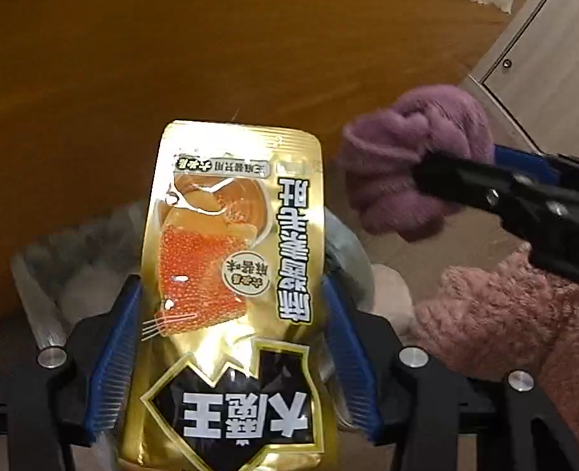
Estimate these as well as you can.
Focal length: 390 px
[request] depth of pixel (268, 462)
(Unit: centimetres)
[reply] 9.1 cm
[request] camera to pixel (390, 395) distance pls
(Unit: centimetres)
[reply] 7.4 cm
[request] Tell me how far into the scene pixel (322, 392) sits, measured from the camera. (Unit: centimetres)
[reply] 10.2 cm
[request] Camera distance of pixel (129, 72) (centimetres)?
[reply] 17.3 cm
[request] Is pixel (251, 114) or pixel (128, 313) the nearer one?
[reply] Pixel (128, 313)
